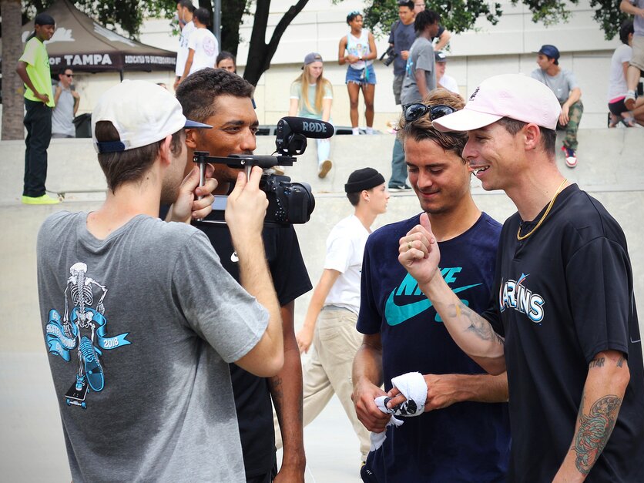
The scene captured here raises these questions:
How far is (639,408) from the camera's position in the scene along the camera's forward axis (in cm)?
218

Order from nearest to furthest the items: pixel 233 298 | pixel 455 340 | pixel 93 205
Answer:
pixel 233 298
pixel 455 340
pixel 93 205

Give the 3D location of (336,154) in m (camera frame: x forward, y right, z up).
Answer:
(12.08, 0.22, 1.33)

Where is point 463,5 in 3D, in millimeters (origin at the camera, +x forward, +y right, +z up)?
(20573, 3678, 6133)

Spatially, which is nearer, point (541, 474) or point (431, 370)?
point (541, 474)

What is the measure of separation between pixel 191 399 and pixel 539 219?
3.72 feet

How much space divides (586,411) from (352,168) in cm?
1001

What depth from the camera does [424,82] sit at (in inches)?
410

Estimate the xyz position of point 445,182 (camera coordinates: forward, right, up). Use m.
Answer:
(2.86, 0.45, 0.21)

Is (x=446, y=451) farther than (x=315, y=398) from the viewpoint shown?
No

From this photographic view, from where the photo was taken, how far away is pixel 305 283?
118 inches

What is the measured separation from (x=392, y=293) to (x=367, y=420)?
1.51 ft

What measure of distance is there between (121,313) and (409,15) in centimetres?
1064

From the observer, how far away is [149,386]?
2070 millimetres

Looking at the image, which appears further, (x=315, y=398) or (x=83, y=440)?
(x=315, y=398)

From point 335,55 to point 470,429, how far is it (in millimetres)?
24457

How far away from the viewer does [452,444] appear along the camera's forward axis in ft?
8.87

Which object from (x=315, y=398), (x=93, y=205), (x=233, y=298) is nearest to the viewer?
(x=233, y=298)

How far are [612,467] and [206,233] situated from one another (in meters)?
1.56

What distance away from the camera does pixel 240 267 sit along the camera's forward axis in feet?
7.30

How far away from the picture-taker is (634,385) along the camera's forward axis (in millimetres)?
2163

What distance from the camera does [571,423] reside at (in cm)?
217

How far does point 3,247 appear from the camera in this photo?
35.5 feet
